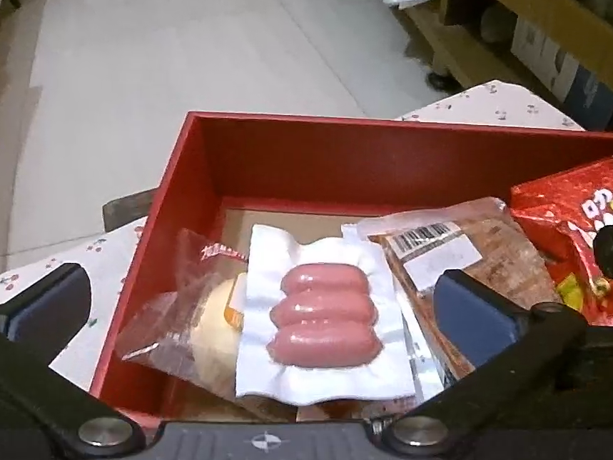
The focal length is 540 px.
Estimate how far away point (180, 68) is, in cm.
101.9
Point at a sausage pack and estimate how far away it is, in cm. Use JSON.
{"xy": [324, 331], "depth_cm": 20.5}
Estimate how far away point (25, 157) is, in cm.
83.7
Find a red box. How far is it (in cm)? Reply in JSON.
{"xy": [229, 163], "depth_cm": 32.6}
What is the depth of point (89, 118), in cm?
91.1
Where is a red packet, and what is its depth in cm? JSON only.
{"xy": [561, 209], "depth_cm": 22.8}
